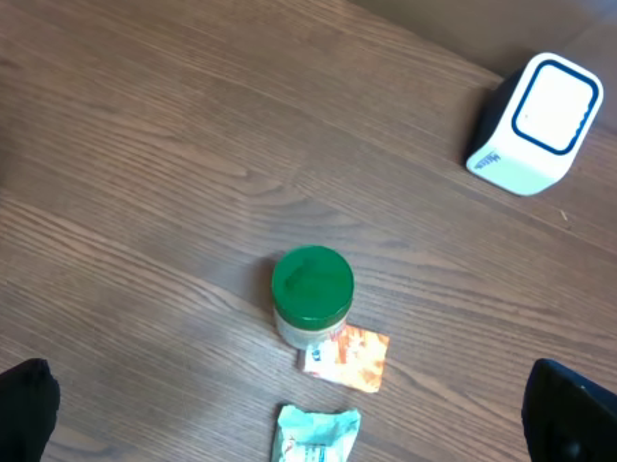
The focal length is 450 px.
If I slice the image with a vertical cut through the gripper, which piece, left or right, would not contain the teal wrapper? left
After rotating the image 180 degrees, would the orange packet seen at (344, 361) be shown higher than the green-lidded jar? yes
